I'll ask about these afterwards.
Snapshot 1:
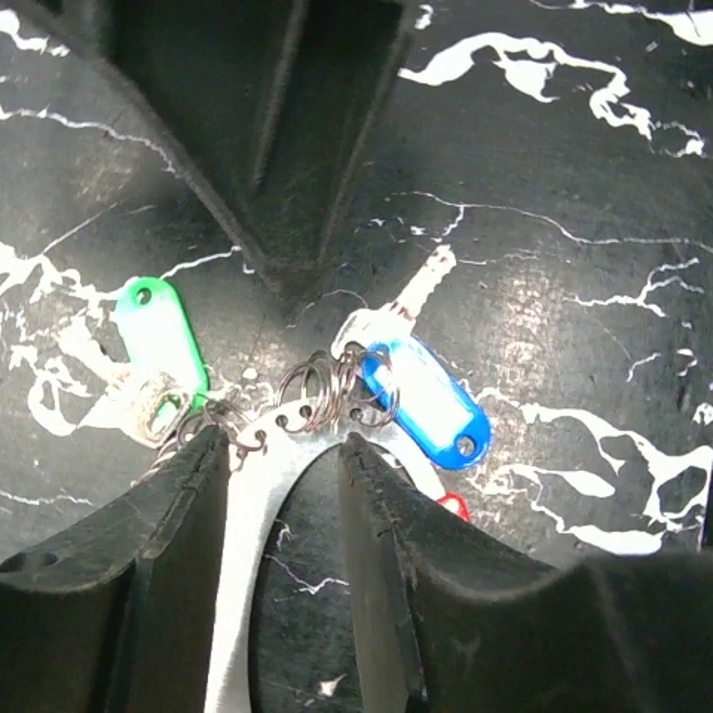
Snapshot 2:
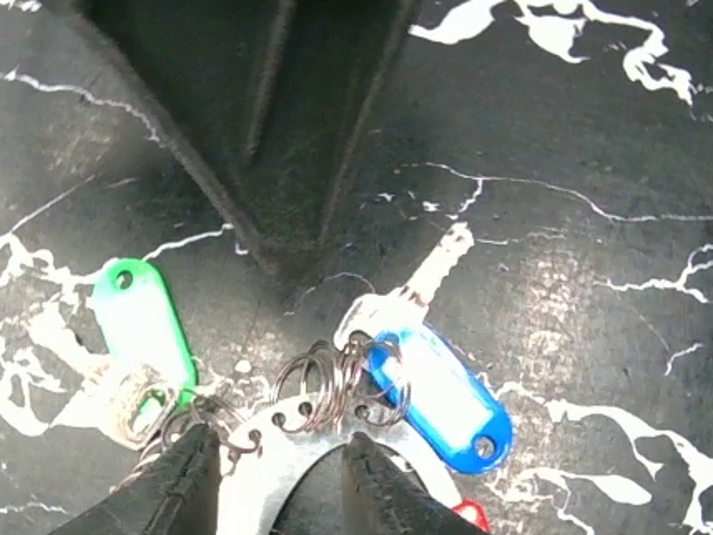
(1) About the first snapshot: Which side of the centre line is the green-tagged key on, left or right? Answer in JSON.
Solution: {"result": "left"}
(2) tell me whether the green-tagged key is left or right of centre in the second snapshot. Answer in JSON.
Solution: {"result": "left"}
